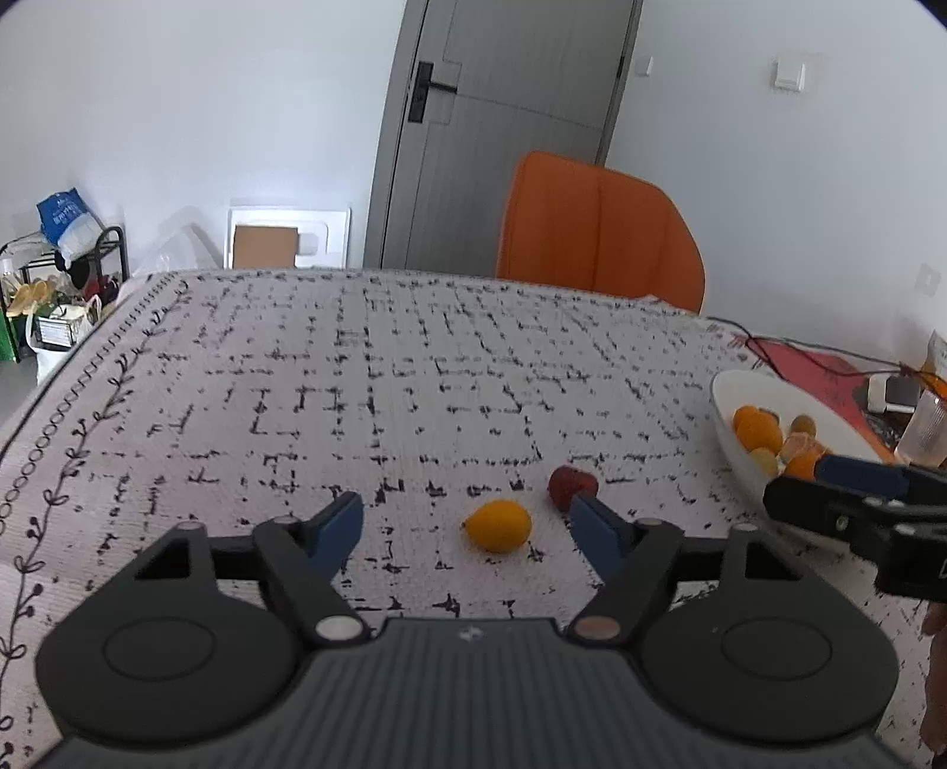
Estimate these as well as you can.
toward the small dark red fruit at (x=567, y=481), the camera-relative depth direction for the white plate at (x=731, y=388): closer
If the robot picked up the small dark red fruit at (x=567, y=481), it would carry it to the white plate at (x=731, y=388) by moving it to the right in the frame.
If the robot picked up the small yellow-brown round fruit at (x=501, y=527), it would carry it to the white plate at (x=731, y=388) by moving it to the right in the frame.
If the small orange oval fruit at (x=757, y=430) were picked up and set down at the small yellow-brown round fruit at (x=501, y=527), it would have traveled across the image to the left.
Pushing the white plate at (x=731, y=388) to the small yellow-brown round fruit at (x=501, y=527) moves it, in depth from the camera, closer
In this shot, the vertical image direction of the small yellow-brown round fruit at (x=501, y=527) with respect to the white plate at (x=731, y=388) is down.
